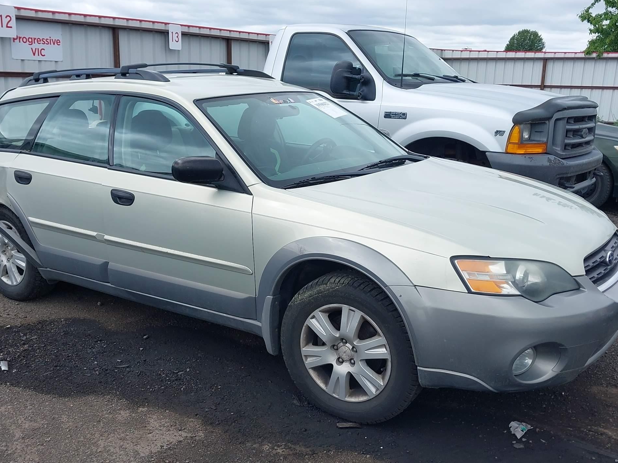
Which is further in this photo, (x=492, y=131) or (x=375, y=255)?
(x=492, y=131)

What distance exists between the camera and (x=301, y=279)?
11.8 ft

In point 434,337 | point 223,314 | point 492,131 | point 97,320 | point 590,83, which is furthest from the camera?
point 590,83

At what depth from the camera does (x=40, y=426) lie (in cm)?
338

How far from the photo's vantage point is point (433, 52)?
7805 millimetres

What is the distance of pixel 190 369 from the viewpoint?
4028 mm

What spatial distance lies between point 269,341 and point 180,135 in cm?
137

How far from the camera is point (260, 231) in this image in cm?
350

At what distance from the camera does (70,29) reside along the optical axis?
1269 centimetres

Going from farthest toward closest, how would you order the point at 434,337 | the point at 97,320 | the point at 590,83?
the point at 590,83 → the point at 97,320 → the point at 434,337

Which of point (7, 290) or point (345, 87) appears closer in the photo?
point (7, 290)

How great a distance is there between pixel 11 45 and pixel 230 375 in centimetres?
1021

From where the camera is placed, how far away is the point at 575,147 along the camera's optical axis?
6534 mm

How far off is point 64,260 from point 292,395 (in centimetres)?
195

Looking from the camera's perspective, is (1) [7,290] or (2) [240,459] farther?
(1) [7,290]

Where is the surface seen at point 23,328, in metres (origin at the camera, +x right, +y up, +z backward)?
(-2.02, -0.69, -4.64)

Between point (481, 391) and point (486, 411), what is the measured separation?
17.9 inches

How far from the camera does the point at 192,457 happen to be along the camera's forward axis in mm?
3110

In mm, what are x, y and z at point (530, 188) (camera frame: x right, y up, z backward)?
(1378, 266, -4139)

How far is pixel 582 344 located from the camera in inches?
120

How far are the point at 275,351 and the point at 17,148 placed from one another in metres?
2.66

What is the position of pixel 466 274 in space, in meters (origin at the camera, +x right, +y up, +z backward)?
(0.70, -0.19, -2.98)

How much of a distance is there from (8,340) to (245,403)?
74.2 inches
